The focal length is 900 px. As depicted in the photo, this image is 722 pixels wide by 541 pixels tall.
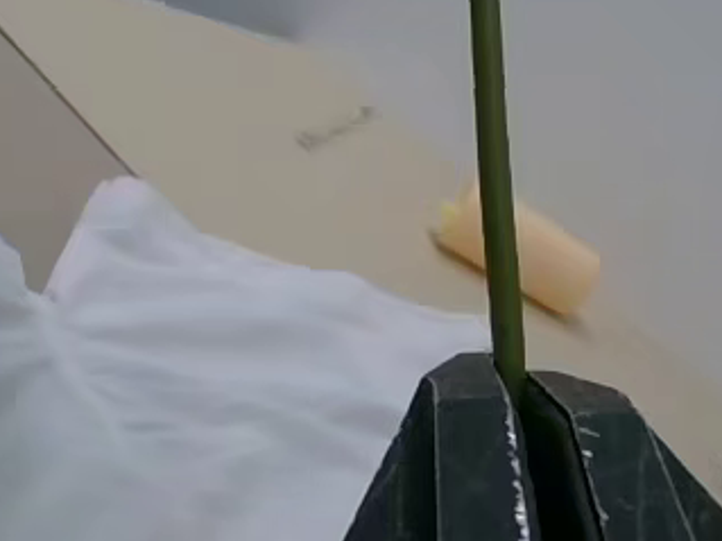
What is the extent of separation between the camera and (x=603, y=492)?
0.215 ft

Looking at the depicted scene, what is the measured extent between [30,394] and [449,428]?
285 millimetres

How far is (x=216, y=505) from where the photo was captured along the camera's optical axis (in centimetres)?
31.8

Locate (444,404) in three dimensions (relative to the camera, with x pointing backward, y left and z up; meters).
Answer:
(-0.076, -0.007, -0.011)

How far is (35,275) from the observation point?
413 millimetres

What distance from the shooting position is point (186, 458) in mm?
336

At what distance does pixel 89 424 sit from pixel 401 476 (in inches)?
11.01

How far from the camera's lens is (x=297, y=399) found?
395 millimetres

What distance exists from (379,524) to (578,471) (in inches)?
0.63

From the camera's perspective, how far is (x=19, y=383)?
0.328 meters

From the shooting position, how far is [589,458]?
0.225 feet

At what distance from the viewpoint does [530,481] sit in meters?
0.068

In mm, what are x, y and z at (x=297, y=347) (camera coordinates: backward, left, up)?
(-427, 29, -37)

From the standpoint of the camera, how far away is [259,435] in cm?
36.6

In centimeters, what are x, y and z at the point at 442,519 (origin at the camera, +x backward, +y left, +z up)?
(-6.3, -0.6, -1.8)
